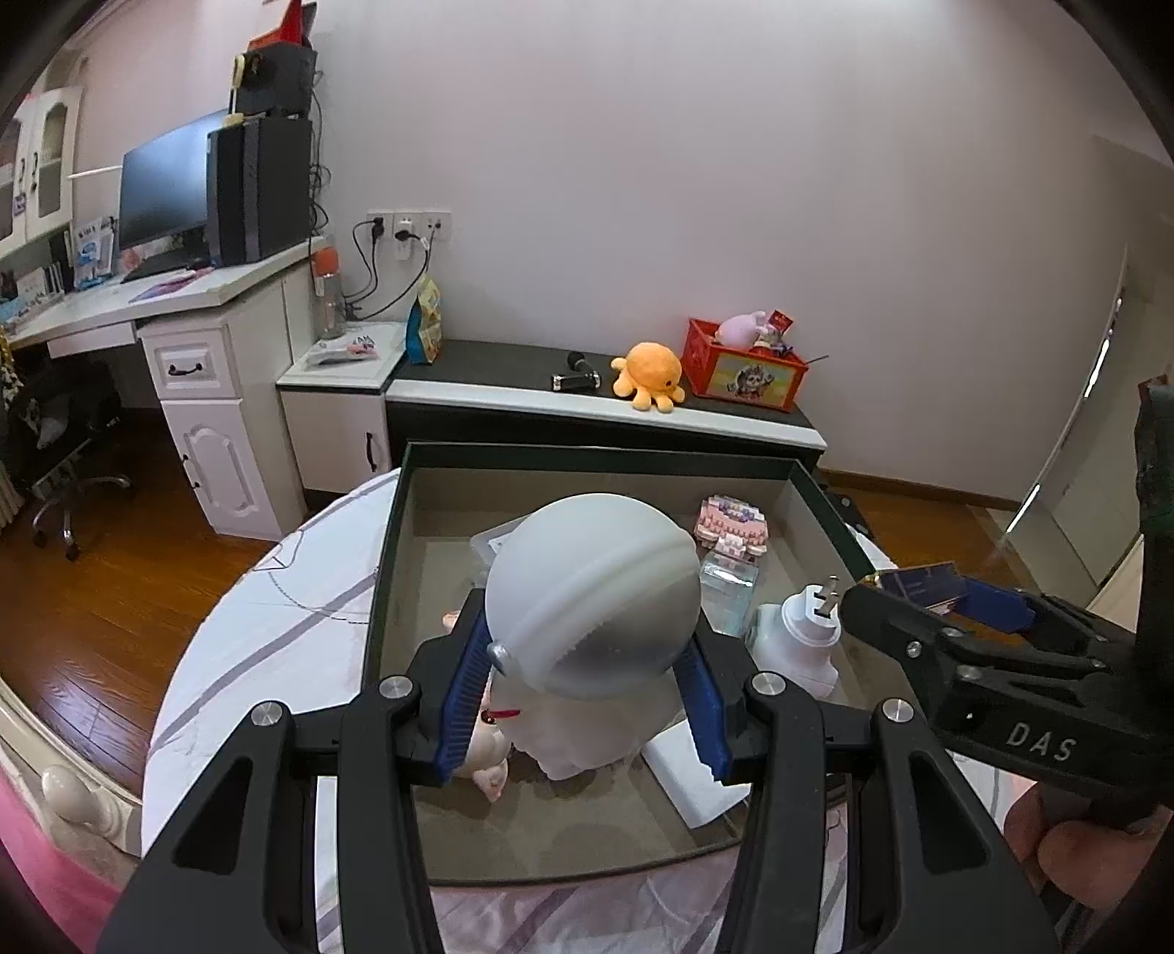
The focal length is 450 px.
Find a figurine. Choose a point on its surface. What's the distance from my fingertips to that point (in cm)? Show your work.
Where the fingertips would meet: pixel (575, 601), depth ≈ 13.1 cm
Figurine: pixel (650, 369), depth ≈ 107.0 cm
Ahead = object depth − fingertip depth = 107.0 − 13.1 = 93.9 cm
Right of the fingertips ≈ 18.0 cm
Down from the fingertips ≈ -31.3 cm
Total distance = √(ahead² + right² + down²) = √(93.9² + 18.0² + (-31.3)²) = 100.6 cm
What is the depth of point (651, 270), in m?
1.184
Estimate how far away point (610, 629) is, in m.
0.084
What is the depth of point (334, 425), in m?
1.013
